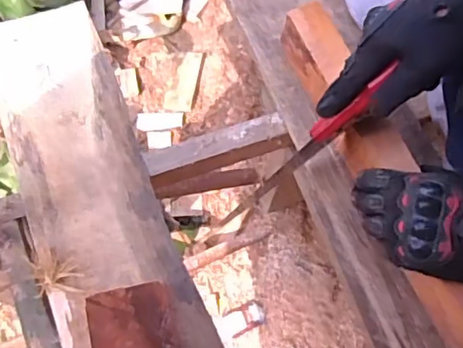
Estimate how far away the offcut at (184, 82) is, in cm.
149.6
